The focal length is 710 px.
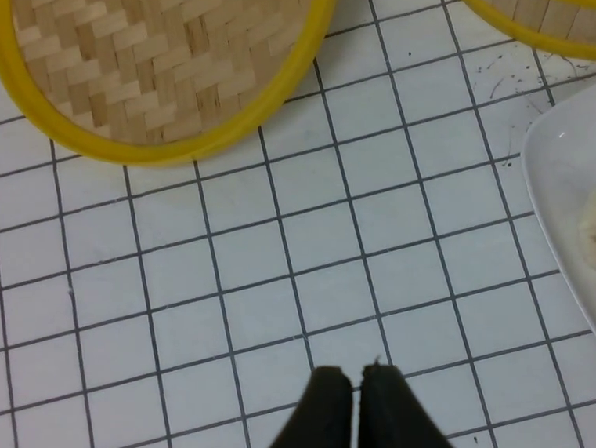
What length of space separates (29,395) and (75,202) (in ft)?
0.420

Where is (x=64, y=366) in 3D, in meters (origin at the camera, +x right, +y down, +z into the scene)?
(-0.147, 0.091, 0.457)

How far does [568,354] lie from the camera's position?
1.350 feet

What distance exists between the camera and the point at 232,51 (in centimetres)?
46.9

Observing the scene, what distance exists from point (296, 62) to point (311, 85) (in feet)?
0.179

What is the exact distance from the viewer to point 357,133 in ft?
1.542

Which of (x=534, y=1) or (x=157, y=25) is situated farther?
(x=157, y=25)

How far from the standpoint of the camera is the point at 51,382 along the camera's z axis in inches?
17.93

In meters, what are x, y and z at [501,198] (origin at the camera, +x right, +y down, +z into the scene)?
(0.129, -0.016, 0.443)

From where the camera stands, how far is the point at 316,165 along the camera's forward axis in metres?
0.468

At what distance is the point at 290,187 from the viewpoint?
467mm

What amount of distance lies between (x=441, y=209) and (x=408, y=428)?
1.201ft

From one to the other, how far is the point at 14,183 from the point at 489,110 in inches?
12.78

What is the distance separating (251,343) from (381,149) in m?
0.151

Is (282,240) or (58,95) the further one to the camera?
(58,95)

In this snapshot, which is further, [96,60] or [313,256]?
[96,60]

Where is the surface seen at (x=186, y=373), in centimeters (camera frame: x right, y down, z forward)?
(-6.9, 9.3, 44.3)

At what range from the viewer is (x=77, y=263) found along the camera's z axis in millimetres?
475

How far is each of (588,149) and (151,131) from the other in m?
0.282

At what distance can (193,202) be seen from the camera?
47.4 centimetres

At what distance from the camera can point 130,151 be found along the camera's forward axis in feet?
1.559
